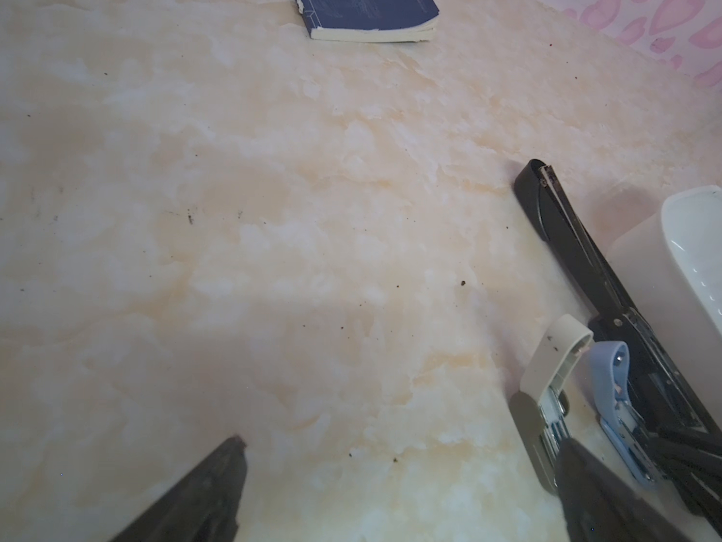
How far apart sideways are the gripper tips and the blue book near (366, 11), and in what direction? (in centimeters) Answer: 2.4 centimeters to the left
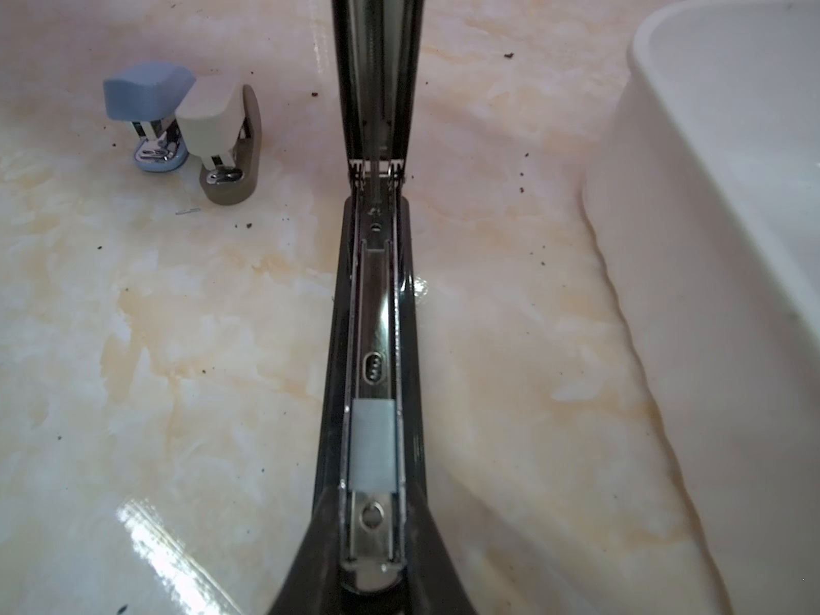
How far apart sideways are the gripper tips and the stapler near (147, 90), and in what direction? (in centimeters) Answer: 10.5 centimeters to the left
